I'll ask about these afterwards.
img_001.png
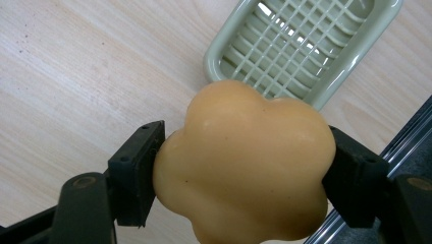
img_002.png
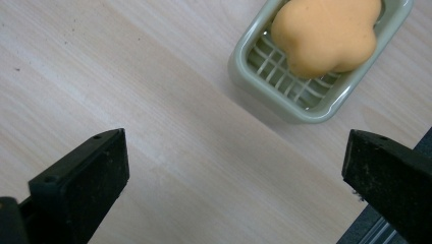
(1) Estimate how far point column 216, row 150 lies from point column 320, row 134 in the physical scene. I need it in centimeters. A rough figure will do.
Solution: 9 cm
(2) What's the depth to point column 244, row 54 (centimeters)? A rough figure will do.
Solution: 16 cm
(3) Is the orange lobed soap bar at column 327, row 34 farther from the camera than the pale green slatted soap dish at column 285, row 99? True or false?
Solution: False
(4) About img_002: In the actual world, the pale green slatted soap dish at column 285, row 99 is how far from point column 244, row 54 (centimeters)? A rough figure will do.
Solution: 4 cm
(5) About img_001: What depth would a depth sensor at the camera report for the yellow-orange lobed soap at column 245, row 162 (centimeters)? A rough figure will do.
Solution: 7 cm
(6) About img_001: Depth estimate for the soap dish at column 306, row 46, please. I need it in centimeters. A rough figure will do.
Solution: 17 cm
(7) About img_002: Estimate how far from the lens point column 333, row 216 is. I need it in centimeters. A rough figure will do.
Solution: 19 cm
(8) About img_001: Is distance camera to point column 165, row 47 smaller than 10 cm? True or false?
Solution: False
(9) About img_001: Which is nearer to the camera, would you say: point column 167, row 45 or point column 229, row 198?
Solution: Point column 229, row 198
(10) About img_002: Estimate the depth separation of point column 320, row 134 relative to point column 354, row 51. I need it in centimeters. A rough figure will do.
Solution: 5 cm
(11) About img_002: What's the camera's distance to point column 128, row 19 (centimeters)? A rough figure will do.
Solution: 19 cm
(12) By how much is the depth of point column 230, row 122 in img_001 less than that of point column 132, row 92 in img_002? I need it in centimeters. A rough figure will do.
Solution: 12 cm
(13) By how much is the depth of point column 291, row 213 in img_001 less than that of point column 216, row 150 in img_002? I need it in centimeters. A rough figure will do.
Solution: 12 cm
